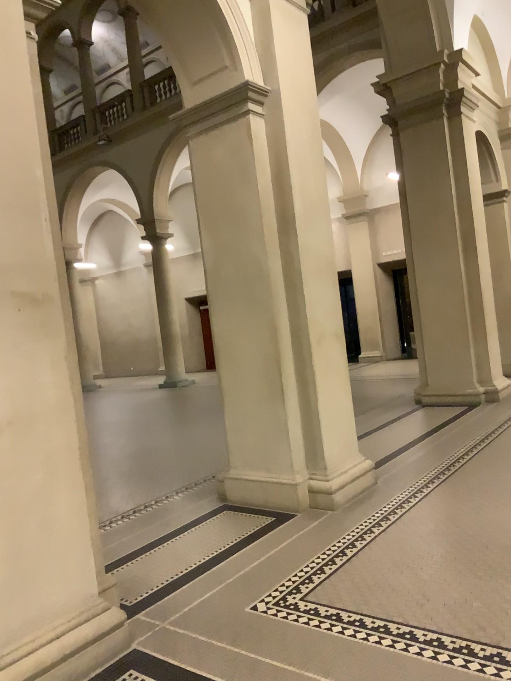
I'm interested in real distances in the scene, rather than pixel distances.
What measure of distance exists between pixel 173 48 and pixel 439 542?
13.2 ft

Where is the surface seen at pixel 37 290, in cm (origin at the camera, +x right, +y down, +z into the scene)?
(-98, -19, 255)

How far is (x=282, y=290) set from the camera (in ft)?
14.3

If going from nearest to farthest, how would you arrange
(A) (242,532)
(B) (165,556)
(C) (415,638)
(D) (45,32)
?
(C) (415,638) → (D) (45,32) → (B) (165,556) → (A) (242,532)

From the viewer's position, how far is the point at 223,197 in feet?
14.7

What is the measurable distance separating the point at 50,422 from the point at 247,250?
2296 millimetres

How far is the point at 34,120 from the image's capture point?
8.59 ft

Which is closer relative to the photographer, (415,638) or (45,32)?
(415,638)

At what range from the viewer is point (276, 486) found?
4.39 m

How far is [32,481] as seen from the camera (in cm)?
246

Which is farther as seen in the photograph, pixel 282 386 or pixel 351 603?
pixel 282 386

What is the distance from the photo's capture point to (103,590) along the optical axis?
119 inches

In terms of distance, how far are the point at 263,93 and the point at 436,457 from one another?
3.38m

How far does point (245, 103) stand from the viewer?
14.3ft

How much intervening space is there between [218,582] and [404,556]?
3.51ft

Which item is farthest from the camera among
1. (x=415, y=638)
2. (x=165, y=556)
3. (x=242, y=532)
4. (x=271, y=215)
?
(x=271, y=215)

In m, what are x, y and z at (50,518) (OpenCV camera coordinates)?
(-0.90, 0.82, 2.52)

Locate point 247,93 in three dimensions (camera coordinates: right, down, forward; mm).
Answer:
(-52, -1838, 4344)

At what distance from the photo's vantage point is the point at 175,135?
4.76m

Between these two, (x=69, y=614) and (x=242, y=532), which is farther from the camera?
(x=242, y=532)

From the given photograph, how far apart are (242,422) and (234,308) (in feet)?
3.03

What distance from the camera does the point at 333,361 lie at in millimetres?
4609

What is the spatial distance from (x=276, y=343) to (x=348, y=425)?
96cm
